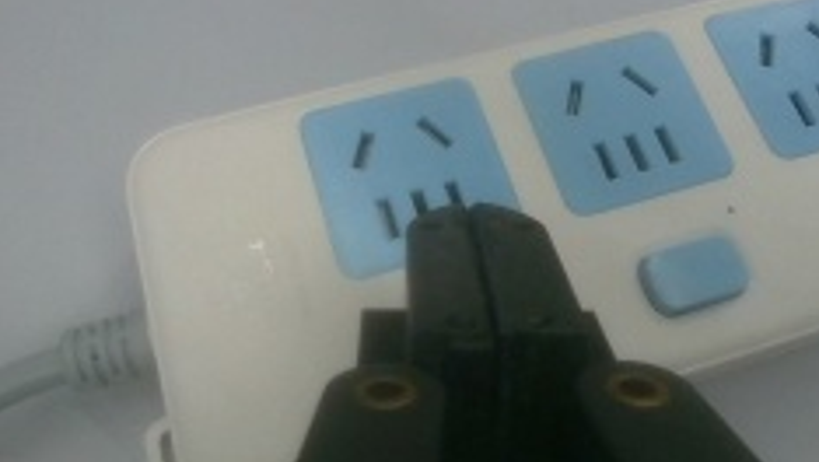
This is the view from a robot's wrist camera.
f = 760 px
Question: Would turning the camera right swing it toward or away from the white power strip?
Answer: toward

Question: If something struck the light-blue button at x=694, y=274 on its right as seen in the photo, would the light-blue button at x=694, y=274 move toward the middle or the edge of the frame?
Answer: the middle

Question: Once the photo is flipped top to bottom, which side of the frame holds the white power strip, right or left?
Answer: right

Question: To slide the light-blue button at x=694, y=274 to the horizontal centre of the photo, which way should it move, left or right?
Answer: left

